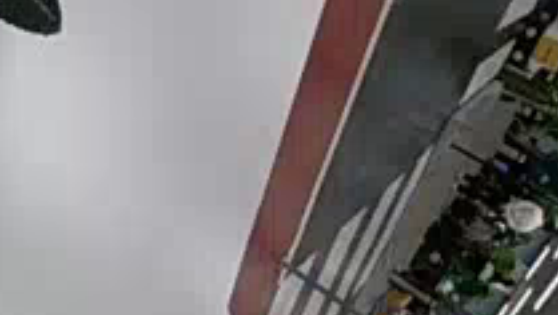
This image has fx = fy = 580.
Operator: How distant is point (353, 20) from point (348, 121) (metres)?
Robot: 0.88 m
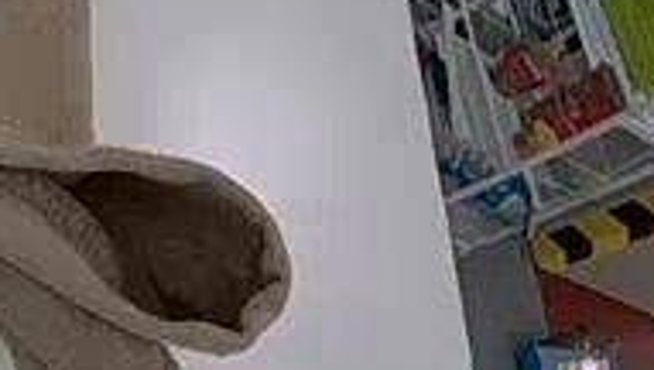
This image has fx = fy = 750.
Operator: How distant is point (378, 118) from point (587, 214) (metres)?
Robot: 1.96 m
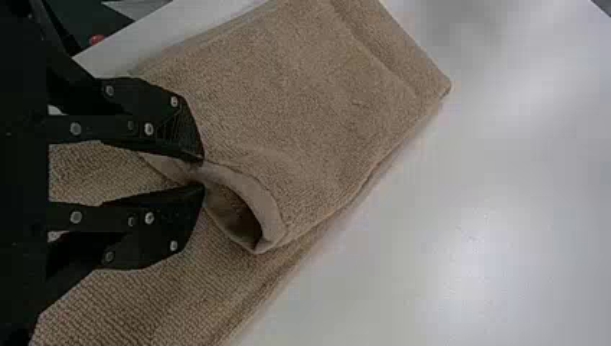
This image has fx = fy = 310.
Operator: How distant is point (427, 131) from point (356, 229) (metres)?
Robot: 0.13 m
